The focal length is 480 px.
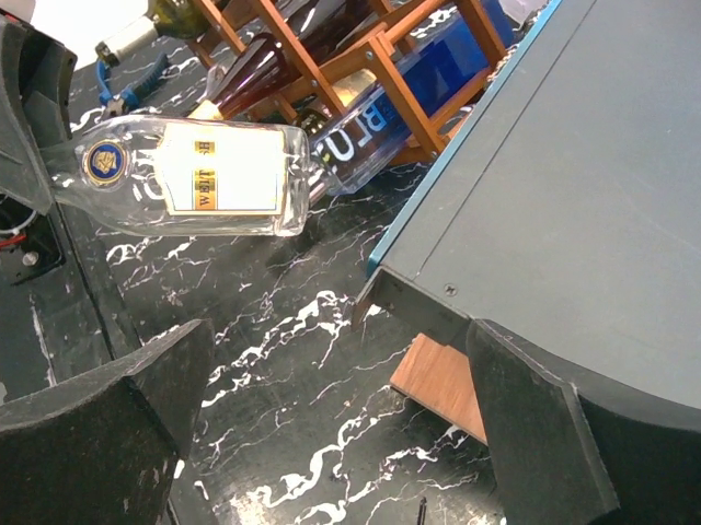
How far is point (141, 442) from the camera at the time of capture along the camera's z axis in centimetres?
9.7

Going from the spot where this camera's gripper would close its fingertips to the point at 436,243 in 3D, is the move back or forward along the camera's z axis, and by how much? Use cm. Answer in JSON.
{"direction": "forward", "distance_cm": 5.0}

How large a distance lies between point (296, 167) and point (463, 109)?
210mm

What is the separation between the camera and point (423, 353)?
0.50m

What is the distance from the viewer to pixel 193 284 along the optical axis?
56.7 cm

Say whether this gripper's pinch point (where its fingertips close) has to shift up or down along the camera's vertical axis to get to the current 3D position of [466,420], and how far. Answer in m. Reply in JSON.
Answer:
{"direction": "down", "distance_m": 0.135}

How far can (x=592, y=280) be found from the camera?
0.637 feet

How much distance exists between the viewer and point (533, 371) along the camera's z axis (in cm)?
9.7

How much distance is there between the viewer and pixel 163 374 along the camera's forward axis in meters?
0.11

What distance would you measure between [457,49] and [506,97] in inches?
11.40

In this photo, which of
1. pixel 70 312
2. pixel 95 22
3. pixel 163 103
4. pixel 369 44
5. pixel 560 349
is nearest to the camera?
pixel 560 349

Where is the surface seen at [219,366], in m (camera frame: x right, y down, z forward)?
(-0.144, 0.115, 0.518)

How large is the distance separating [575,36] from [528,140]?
0.08m

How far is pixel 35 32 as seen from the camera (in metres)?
0.33

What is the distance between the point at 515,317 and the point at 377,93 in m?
0.32

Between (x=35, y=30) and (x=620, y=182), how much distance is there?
382 mm

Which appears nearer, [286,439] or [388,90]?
[388,90]

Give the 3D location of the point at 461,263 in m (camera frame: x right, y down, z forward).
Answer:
(0.046, 0.000, 0.196)

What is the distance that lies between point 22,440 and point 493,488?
1.528 feet

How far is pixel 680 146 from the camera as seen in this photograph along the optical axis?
0.23 metres

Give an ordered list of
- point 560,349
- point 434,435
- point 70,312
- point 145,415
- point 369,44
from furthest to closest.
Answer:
1. point 70,312
2. point 434,435
3. point 369,44
4. point 560,349
5. point 145,415

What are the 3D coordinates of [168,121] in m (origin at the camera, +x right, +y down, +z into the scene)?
(-0.127, -0.098, 0.330)

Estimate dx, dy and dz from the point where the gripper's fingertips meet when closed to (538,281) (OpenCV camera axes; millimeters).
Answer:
(80, -13, 44)

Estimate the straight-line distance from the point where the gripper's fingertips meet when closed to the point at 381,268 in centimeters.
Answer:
5.1

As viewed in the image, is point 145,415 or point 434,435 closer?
point 145,415

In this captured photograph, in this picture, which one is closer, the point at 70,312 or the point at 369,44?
the point at 369,44

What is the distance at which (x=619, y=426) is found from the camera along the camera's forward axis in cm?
6.8
